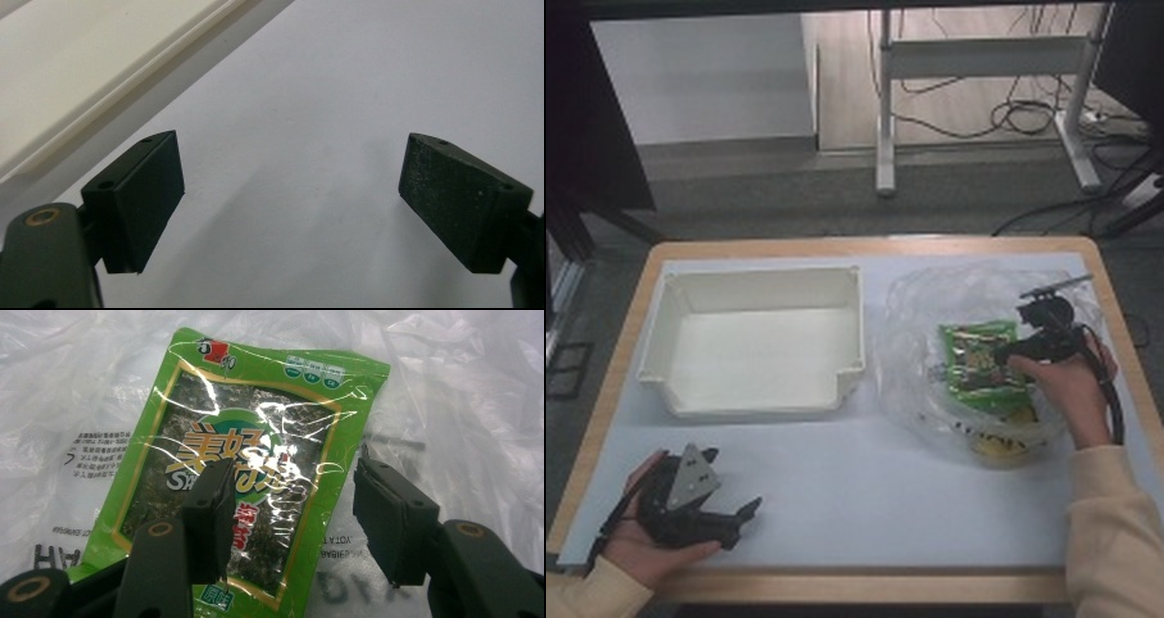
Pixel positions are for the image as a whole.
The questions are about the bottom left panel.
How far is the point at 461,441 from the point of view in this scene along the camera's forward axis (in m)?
0.12

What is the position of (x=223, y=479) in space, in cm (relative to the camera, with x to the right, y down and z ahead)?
(-1.5, 0.5, 8.6)

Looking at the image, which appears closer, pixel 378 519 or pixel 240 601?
pixel 378 519

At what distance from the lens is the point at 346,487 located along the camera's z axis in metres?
0.14

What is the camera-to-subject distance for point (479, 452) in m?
0.12

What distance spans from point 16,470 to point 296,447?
0.16m

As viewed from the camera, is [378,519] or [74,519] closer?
[378,519]

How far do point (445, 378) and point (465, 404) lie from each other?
0.59 inches

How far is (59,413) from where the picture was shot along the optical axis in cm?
15.7

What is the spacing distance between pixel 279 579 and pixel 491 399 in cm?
11.7

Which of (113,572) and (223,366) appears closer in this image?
(113,572)

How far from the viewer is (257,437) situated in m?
0.13

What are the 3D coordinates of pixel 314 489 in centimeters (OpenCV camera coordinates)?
(2.0, 1.1, 12.6)

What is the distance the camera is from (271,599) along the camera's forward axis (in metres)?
0.12

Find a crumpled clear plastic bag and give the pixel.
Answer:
(449,387)

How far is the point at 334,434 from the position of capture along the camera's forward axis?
130mm

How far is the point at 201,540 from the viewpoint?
72mm

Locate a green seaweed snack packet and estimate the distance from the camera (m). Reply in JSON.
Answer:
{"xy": [237, 450], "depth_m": 0.133}

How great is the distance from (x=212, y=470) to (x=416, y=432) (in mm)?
104
